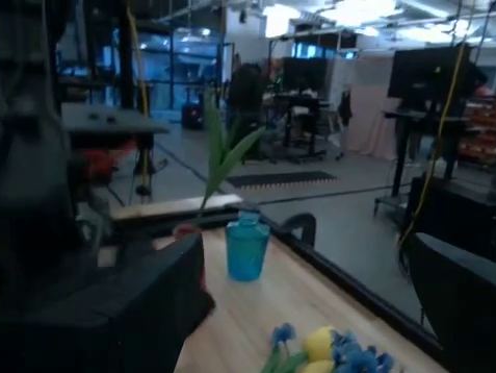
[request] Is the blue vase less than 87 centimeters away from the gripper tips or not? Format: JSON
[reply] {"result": true}
